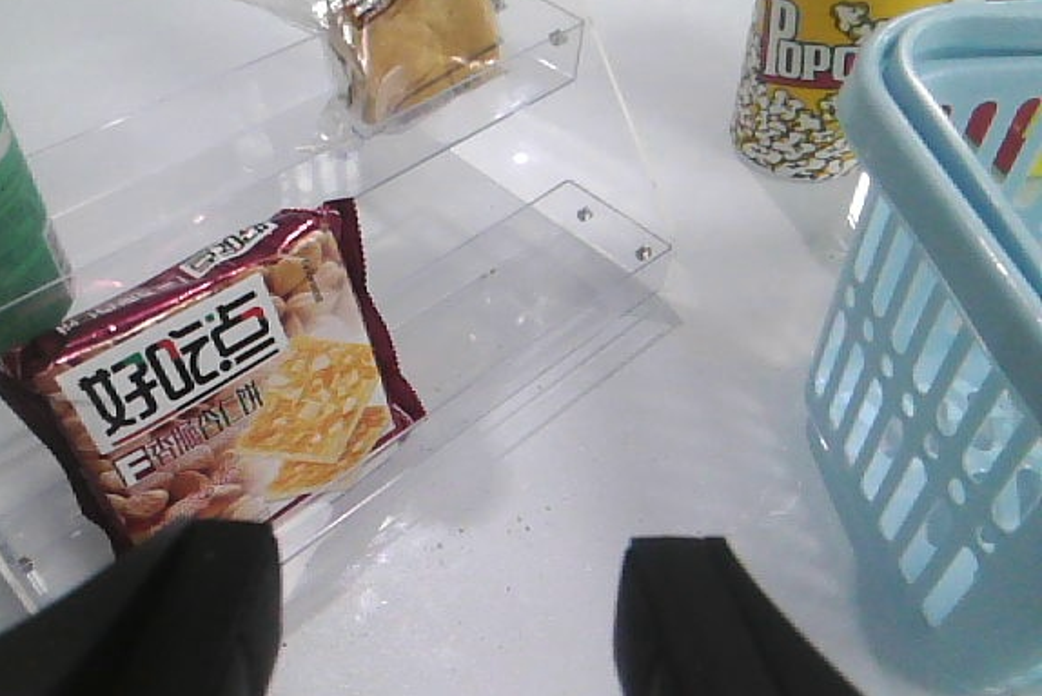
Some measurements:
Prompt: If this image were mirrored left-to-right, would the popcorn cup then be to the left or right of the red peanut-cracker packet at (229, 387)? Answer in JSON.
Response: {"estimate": "left"}

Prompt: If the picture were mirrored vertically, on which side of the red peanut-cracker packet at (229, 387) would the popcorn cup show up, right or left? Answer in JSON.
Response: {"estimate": "right"}

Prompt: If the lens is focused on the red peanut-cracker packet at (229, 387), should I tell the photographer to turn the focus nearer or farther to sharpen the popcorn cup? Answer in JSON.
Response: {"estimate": "farther"}

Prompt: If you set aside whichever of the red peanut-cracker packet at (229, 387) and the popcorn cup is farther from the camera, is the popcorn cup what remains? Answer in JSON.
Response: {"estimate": "no"}

